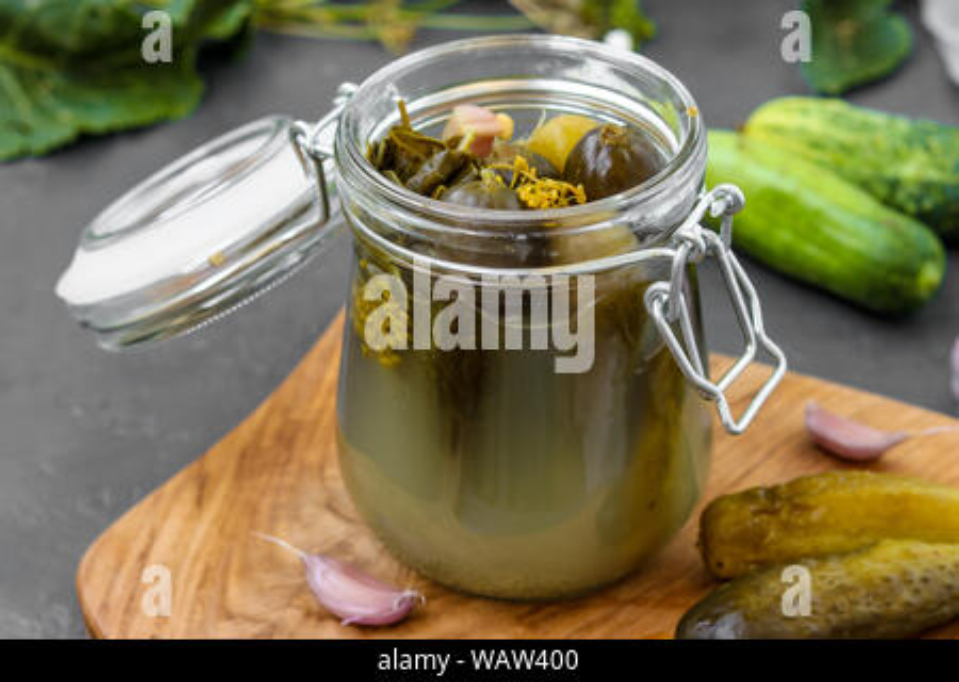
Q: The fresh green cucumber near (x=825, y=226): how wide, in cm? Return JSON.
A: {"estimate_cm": 3.6}
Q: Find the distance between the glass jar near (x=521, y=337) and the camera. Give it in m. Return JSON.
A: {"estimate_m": 0.422}
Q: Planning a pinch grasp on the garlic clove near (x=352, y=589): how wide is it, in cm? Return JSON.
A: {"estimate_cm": 1.3}
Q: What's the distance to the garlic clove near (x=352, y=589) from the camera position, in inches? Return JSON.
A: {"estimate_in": 18.7}
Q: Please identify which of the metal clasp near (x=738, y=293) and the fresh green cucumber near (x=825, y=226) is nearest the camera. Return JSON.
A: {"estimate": "metal clasp"}
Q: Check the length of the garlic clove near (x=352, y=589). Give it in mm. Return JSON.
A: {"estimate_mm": 44}
